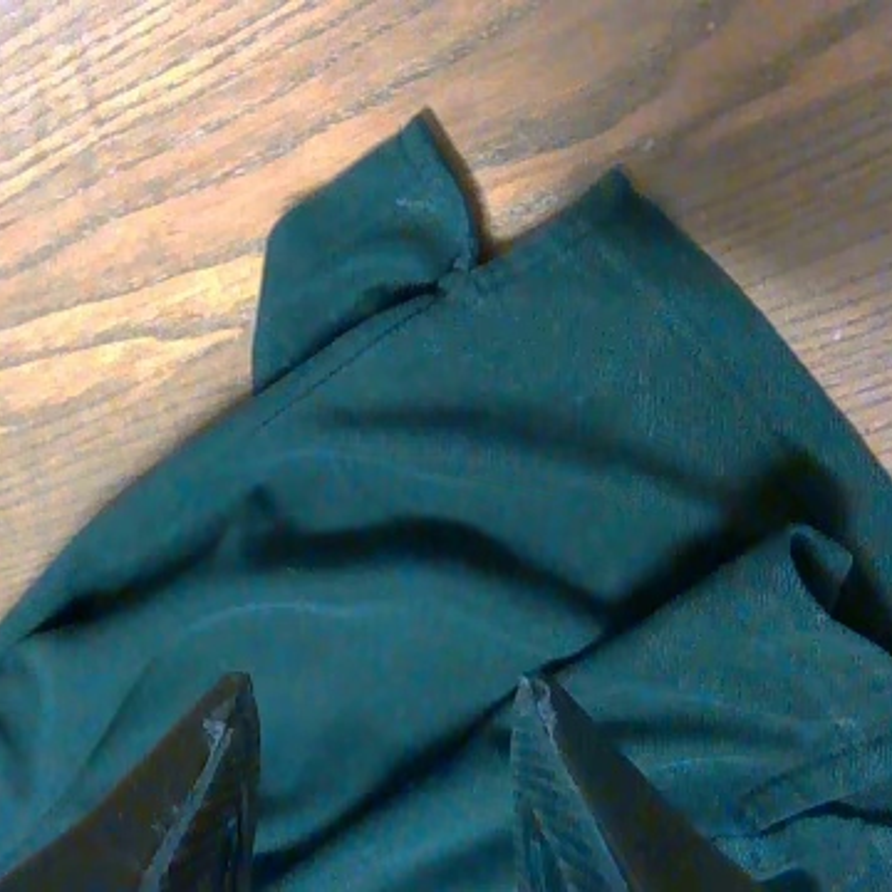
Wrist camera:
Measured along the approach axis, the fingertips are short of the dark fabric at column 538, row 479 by 123 mm.
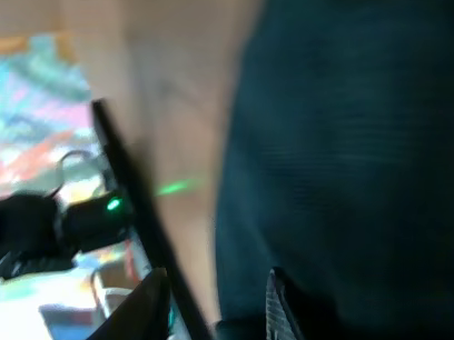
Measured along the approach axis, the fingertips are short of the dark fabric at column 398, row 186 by 13 mm.
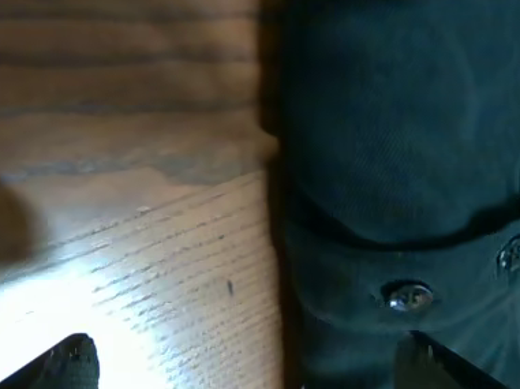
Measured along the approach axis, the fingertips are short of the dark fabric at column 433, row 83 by 41 mm.
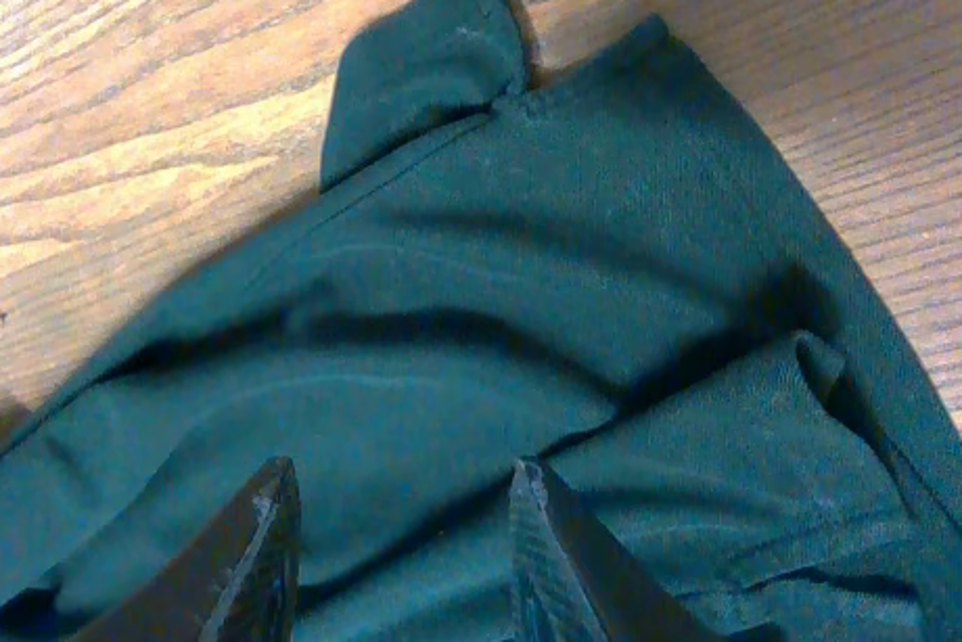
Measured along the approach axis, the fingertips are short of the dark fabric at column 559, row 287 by 120 mm.
